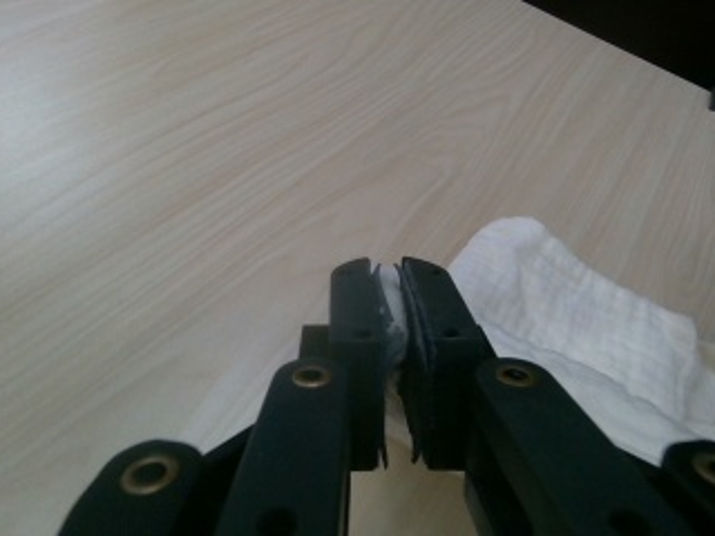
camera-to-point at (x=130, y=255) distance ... 230 mm
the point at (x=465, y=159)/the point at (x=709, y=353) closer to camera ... The point at (x=709, y=353)
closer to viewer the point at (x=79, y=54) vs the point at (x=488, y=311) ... The point at (x=488, y=311)
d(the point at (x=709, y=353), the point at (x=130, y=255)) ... 302 mm
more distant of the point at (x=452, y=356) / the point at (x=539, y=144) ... The point at (x=539, y=144)
